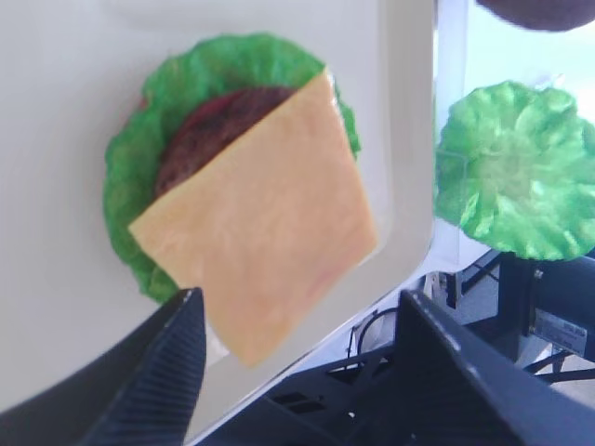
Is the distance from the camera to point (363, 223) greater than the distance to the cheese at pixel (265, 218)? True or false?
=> true
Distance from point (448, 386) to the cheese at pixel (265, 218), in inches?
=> around 4 inches
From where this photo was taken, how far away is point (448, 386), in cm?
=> around 9 centimeters
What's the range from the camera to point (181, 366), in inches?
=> around 4 inches
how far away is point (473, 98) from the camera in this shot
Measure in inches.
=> around 11 inches
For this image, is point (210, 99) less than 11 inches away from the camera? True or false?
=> true
